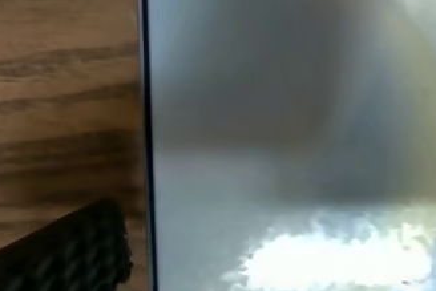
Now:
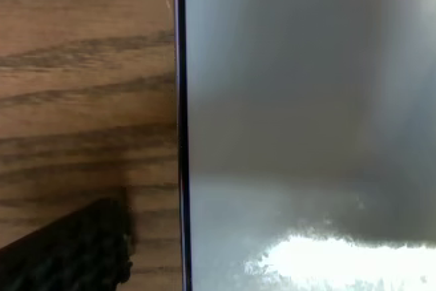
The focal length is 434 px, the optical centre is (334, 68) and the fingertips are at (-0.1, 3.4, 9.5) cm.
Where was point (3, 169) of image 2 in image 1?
out of view
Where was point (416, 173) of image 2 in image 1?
[364, 169]
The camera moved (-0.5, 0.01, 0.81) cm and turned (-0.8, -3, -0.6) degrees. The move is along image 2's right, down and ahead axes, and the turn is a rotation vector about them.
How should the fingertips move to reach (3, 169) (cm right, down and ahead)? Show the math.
Match in image 1: out of view, so can't triangulate
Depth by eye ≈ 9.5 cm
Right of the camera = (x − centre x) × depth / focal length = (3 − 334) × 9.5 / 434 = -7.2 cm
Down from the camera = (y − centre y) × depth / focal length = (169 − 68) × 9.5 / 434 = 2.2 cm
Offset = (right, down, depth) − fingertips = (-7.2, 2.2, 9.5) − (-0.1, 3.4, 9.5) = (-7.1, -1.2, 0.0) cm
Between the fingers? no
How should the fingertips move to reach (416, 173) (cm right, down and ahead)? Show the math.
Match in image 1: (364, 169)
Lens distortion: small
With the camera's turn undone = (364, 169) rotated by (0.8, 3, 0.6) degrees = (386, 164)
Parallax in x = 386 − 416 = -30 px
Pixels from centre = 386 − 334 = 52 px
Depth = (focal length × move right − pixels from centre × move ahead) / parallax = (434 × (-0.5) − 52 × 0.81) / (-30) = (-217 − 42.12) / (-30) = -259.12 / (-30) = 8.6 cm
Right of the camera = (x − centre x) × depth / focal length = (416 − 334) × 8.6 / 434 = 1.6 cm
Down from the camera = (y − centre y) × depth / focal length = (173 − 68) × 8.6 / 434 = 2.1 cm
Offset = (right, down, depth) − fingertips = (1.6, 2.1, 8.6) − (-0.1, 3.4, 9.5) = (1.7, -1.3, -0.9) cm
Between the fingers? maybe
